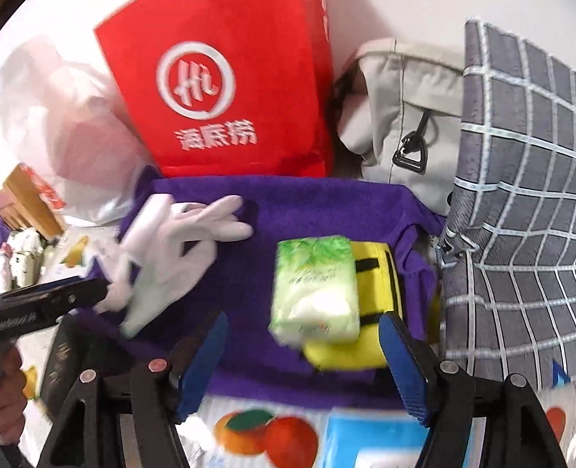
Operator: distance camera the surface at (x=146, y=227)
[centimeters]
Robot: 24.2 centimeters
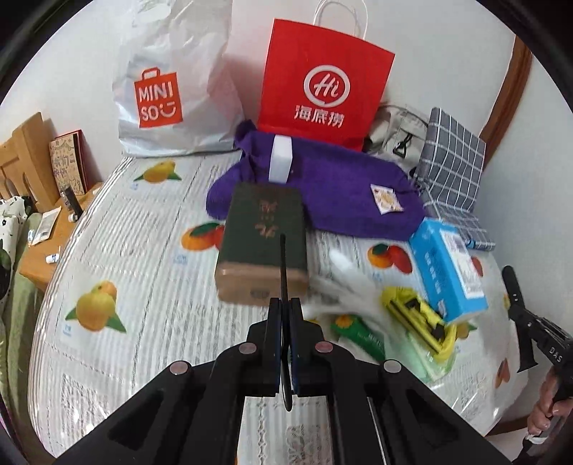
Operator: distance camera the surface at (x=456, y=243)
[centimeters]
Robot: 26.3 centimeters
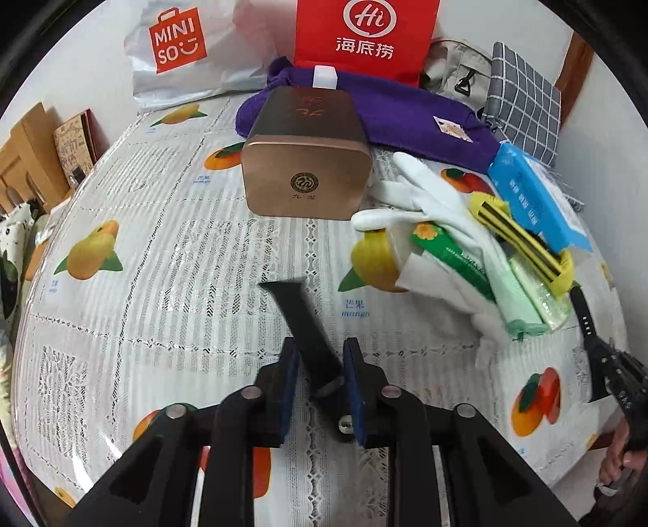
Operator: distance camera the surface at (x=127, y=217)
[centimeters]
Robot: 16.5 centimeters
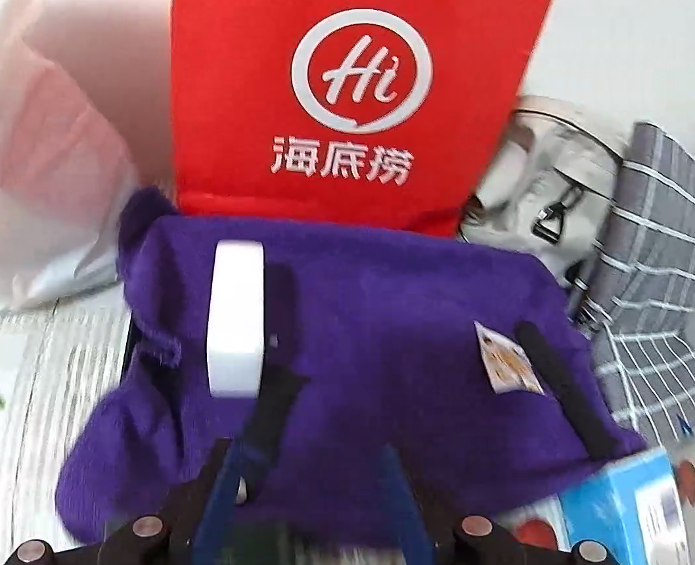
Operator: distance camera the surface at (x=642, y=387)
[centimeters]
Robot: 30.7 centimeters
